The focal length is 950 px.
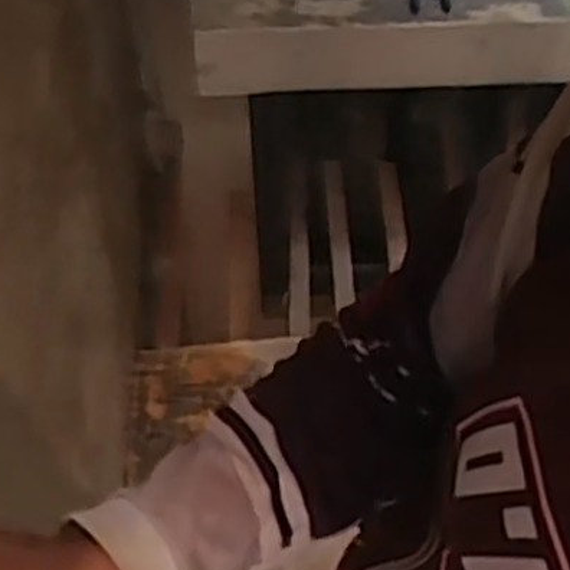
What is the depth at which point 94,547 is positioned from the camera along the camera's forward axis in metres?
0.43

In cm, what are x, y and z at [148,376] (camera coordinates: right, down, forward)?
(-22.4, 15.0, 157.7)

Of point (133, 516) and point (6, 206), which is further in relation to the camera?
point (6, 206)

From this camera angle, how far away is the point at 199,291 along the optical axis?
1.96 m

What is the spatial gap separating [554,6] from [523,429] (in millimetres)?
1105

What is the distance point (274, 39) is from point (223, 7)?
81 mm

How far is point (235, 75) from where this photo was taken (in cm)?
131.0

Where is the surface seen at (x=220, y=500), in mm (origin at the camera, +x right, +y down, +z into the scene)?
(-30, 99, 448)

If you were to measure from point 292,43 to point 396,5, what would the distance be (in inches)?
5.80

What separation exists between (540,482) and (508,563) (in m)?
0.03

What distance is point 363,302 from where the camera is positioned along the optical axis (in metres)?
0.49

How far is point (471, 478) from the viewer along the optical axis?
13.05 inches

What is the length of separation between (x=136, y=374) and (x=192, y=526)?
1.15m

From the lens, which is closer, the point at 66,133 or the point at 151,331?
the point at 66,133

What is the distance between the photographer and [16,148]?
2.840ft

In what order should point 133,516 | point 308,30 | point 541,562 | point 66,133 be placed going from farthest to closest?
point 308,30, point 66,133, point 133,516, point 541,562

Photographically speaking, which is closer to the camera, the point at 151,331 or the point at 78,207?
the point at 78,207

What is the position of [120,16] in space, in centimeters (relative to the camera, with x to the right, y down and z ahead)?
(-29.0, -47.3, 165.2)

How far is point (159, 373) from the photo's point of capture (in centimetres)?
157.5

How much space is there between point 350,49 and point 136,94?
2.082ft

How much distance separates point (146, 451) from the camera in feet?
5.00

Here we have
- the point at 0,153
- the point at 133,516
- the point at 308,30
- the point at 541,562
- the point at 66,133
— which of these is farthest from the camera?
the point at 308,30

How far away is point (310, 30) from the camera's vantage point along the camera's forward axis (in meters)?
1.25
